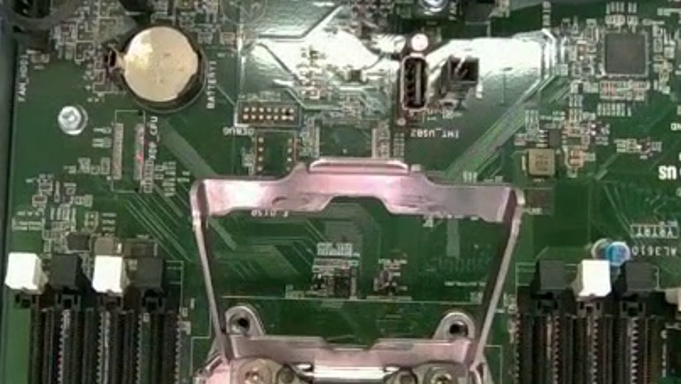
Question: Would a gripper starting at the right edge of the image have less or more risk of hitting the chip at pixel [624, 48] than one at the left edge?
Answer: more

Question: If the image were cropped to keep only x < width / 2, would the chip at pixel [624, 48] be cut out?
Answer: yes

